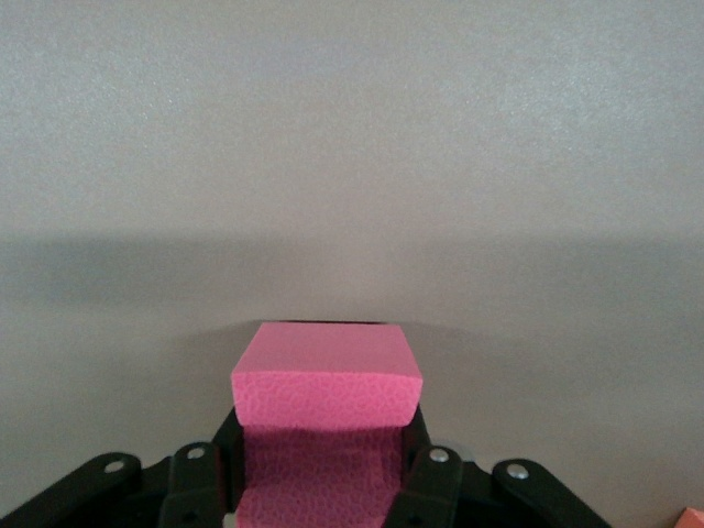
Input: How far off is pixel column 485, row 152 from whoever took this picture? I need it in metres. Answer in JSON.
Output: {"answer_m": 0.180}
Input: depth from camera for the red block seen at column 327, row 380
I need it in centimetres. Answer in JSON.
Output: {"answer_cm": 12.9}
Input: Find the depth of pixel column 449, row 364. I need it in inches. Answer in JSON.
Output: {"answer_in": 7.8}
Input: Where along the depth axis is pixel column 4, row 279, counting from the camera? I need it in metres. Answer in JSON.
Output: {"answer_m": 0.186}
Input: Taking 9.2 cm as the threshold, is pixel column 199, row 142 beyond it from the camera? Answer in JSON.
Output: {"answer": true}
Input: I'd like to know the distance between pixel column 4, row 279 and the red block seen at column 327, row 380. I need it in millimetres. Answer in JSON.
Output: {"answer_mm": 159}
